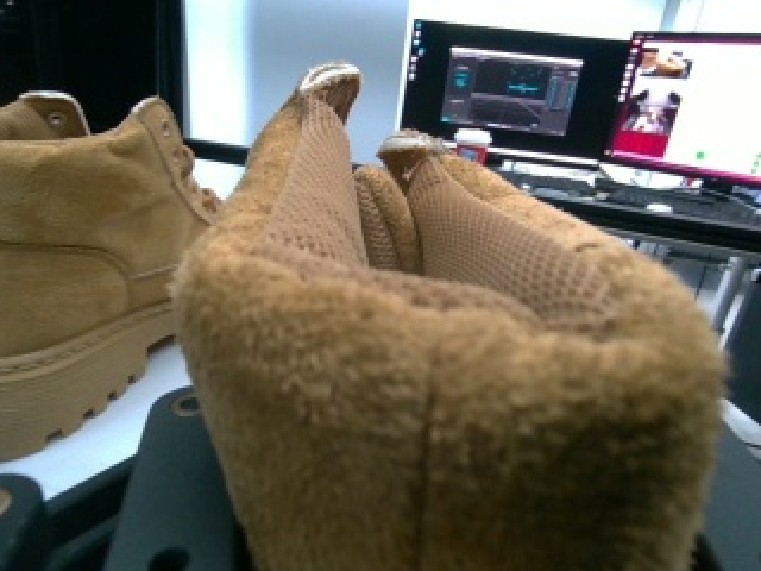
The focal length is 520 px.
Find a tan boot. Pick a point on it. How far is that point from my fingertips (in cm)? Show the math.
Where the fingertips would meet: at (394, 315), depth ~ 11.2 cm
Tan boot: at (58, 212), depth ~ 21.2 cm
Forward = object depth - fingertip depth = 21.2 - 11.2 = 10.0 cm
Right of the fingertips ~ -13.1 cm
Down from the fingertips ~ -3.6 cm
Distance = sqrt(forward**2 + right**2 + down**2) = sqrt(10.0**2 + (-13.1)**2 + (-3.6)**2) = 16.9 cm
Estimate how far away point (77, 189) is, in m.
0.21
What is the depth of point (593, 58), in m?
1.42
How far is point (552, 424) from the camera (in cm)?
4.6
